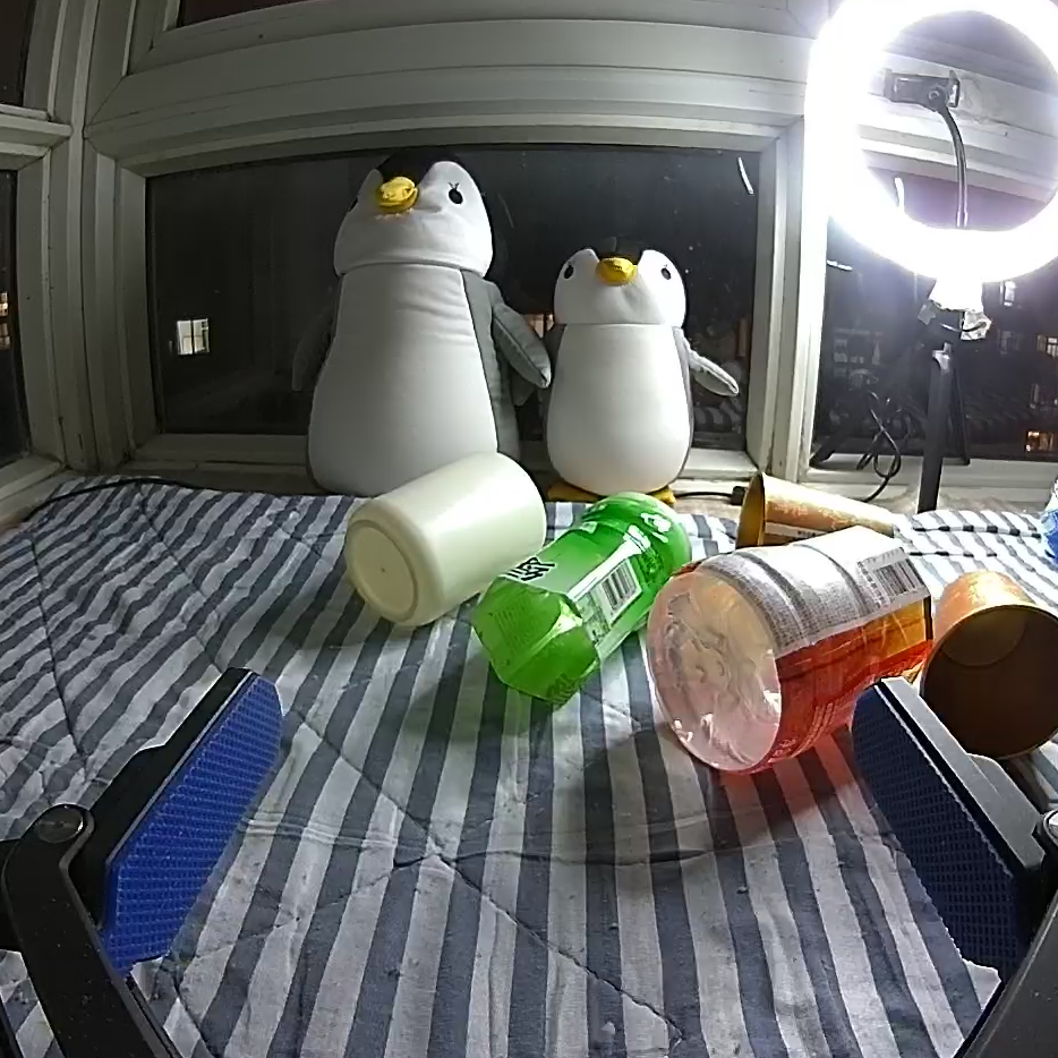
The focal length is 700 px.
**Question:** Taking error as where the robot ended minus where it should be, in image x increasing rightward: if it should be at the cream cup near column 441, row 534 but ended at the gold paper cup near column 1001, row 662, is the error positive or negative?
**Answer:** positive

**Question:** After rotating the frame by 180°, which direction from the gold paper cup near column 1001, row 662, left or right, would you look to find the green cup near column 582, row 599?
**Answer:** right

